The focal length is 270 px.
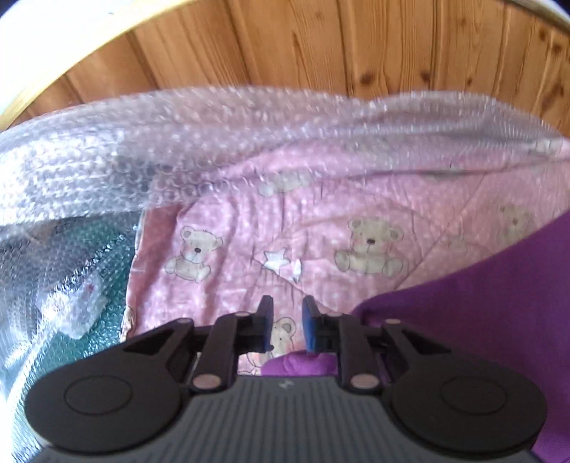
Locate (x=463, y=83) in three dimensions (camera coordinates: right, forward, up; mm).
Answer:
(201, 211, 179)

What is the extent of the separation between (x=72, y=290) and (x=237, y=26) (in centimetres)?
33.7

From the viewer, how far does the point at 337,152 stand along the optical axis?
0.802 feet

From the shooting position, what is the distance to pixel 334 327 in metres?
0.10

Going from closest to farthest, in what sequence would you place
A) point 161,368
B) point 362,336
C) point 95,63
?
point 161,368 → point 362,336 → point 95,63

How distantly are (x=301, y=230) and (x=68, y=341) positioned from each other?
0.30 meters

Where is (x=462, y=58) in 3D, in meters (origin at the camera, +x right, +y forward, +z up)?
(0.192, 0.188, 0.199)

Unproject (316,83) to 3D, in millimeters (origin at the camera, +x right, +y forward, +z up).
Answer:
(30, 233, 160)

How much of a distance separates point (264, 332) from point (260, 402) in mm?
46

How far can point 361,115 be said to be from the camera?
19.0 centimetres

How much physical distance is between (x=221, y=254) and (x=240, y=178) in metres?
0.08

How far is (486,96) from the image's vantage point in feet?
0.64

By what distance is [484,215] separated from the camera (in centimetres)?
19.9

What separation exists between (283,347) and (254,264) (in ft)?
0.24

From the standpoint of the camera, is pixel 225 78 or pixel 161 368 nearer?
pixel 161 368

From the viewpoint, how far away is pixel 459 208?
208 mm

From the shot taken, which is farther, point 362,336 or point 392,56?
point 392,56

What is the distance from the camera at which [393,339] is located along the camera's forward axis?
79 mm

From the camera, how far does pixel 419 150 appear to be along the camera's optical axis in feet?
0.77

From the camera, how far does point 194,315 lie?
0.20 meters

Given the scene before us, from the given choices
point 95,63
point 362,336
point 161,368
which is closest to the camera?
point 161,368

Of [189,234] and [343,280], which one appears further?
[189,234]
